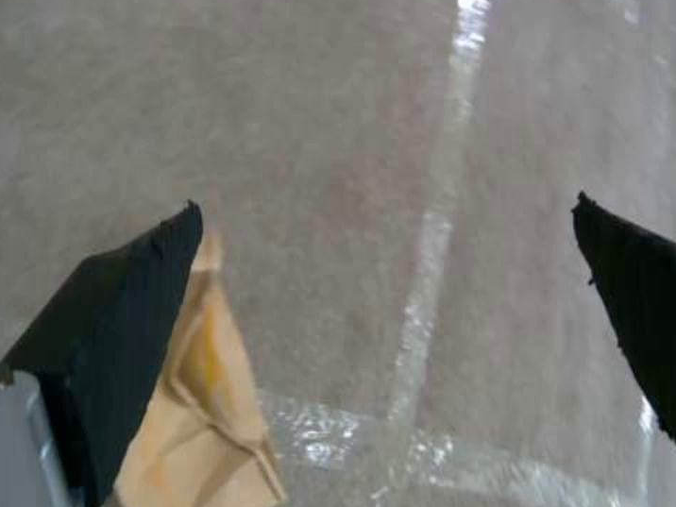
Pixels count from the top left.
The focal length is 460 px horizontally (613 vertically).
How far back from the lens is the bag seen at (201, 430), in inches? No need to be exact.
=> Approximately 13 in
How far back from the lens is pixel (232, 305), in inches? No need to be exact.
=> Approximately 15 in
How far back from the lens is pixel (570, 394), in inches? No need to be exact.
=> Approximately 27 in
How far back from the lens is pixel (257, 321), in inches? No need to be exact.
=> Approximately 15 in
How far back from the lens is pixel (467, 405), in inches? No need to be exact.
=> Approximately 22 in
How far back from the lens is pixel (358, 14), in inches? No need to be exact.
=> Approximately 18 in
